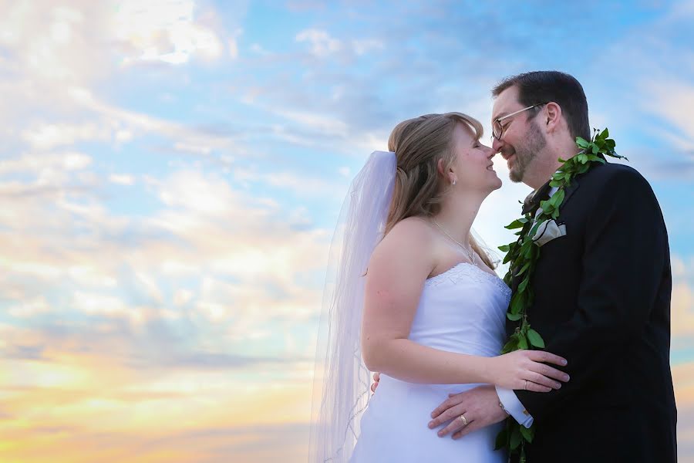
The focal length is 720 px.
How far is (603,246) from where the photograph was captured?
3914 mm

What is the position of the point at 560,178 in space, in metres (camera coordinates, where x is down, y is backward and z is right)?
(-0.33, -4.45, 1.33)

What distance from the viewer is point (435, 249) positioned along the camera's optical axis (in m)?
4.52

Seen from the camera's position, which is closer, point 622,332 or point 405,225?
point 622,332

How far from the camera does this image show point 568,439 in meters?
3.91

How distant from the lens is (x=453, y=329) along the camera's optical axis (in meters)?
4.35

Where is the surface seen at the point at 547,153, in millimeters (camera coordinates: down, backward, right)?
(-552, -5113, 1426)

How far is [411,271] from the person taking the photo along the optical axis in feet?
14.2

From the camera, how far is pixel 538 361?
153 inches

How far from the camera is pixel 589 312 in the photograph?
12.5 feet

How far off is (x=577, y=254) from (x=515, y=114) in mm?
1583

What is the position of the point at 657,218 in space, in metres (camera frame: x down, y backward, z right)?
(-0.07, -4.07, 1.76)

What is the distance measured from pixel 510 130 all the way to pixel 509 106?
8.0 inches

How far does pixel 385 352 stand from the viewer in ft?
13.8

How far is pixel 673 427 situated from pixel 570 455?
0.64m

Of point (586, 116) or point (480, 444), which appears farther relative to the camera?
point (586, 116)

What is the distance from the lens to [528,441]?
156 inches

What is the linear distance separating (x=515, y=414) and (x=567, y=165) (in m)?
1.60

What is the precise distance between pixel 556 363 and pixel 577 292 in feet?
1.42

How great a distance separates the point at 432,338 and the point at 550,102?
2.04m

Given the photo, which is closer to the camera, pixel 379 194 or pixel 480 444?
pixel 480 444
